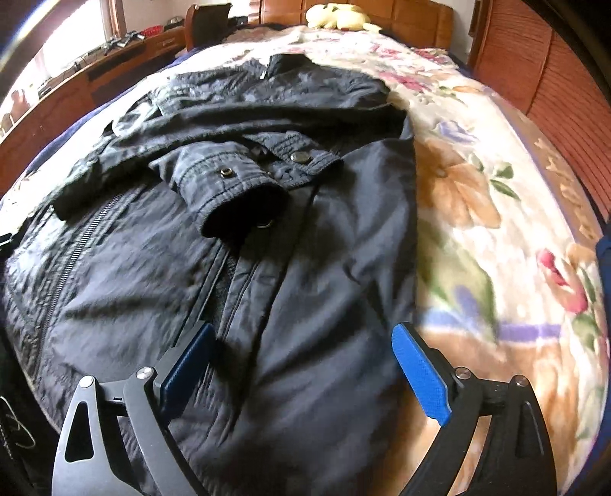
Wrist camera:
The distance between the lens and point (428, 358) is 7.9cm.
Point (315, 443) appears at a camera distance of 8.8cm.
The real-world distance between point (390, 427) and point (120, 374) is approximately 15.1cm.
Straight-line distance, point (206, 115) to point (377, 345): 25.3cm.
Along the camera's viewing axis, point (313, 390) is 10.3cm out.
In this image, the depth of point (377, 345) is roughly 11.6cm.
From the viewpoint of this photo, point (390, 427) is 9.5cm away.
